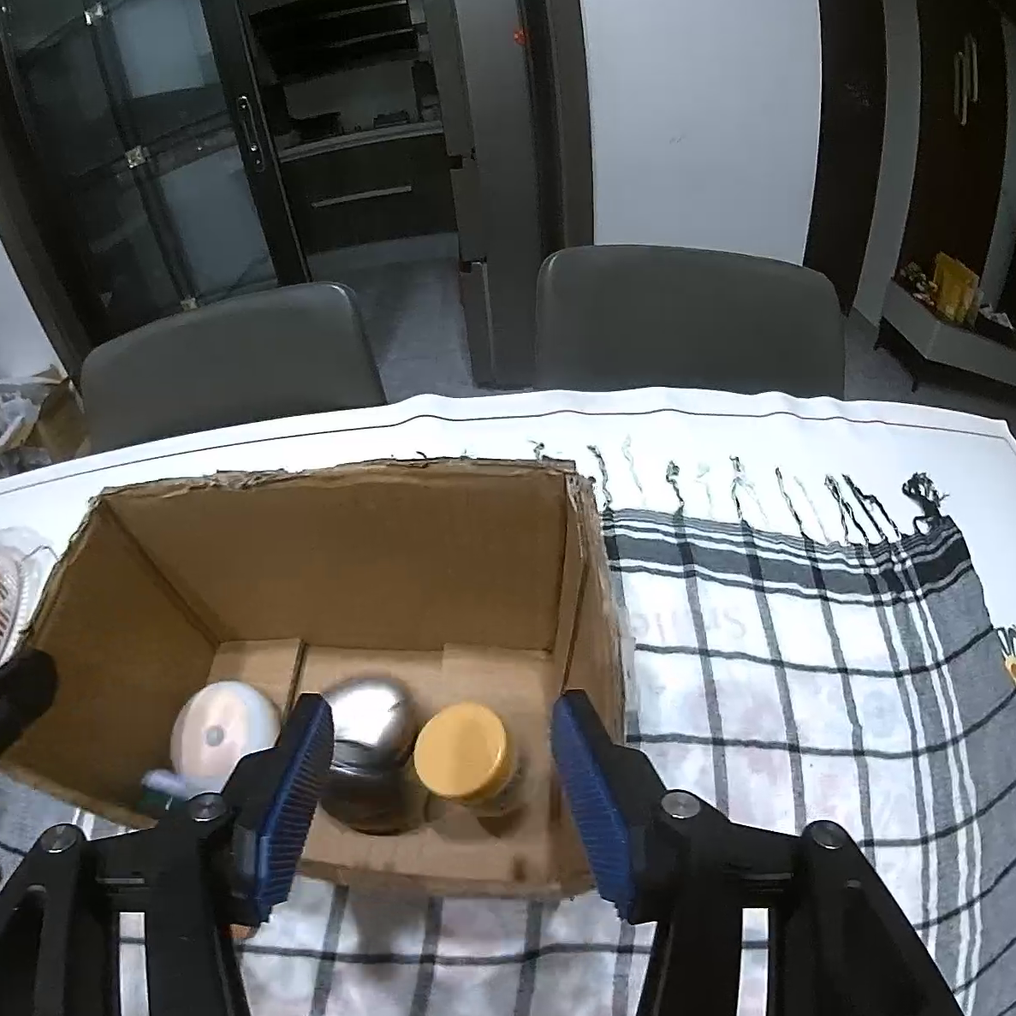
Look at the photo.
Input: What would you say the width of the yellow lid is? Reply in plain English.
Output: Looks like 3.8 centimeters.
Input: distance from the cardboard box seen at [458, 579] to the checked cloth seen at [805, 680]? Reply in plain English.
Output: Estimated: 22.9 centimeters.
Input: which is deeper the cardboard box seen at [458, 579] or the yellow lid
Reply in plain English.
Output: the cardboard box
